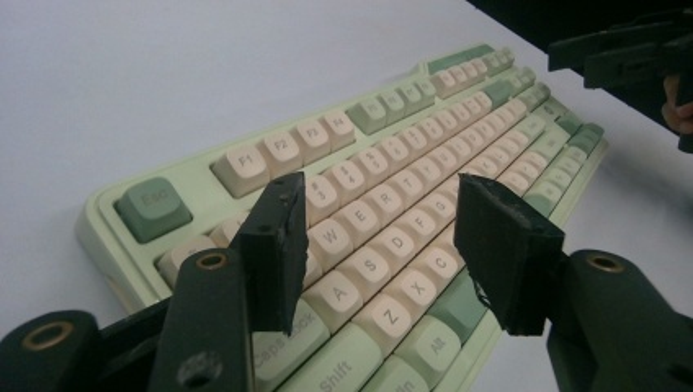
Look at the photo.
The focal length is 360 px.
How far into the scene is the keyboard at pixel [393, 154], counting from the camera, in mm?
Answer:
approximately 184 millimeters
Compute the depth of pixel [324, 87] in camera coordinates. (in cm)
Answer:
approximately 26.6 centimeters
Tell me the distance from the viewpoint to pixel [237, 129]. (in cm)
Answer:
approximately 20.9 centimeters
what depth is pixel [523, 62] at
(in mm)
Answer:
approximately 437 millimeters
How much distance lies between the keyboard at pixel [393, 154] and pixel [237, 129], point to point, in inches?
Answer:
approximately 3.7 inches
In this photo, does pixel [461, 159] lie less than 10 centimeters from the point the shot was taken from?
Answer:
no
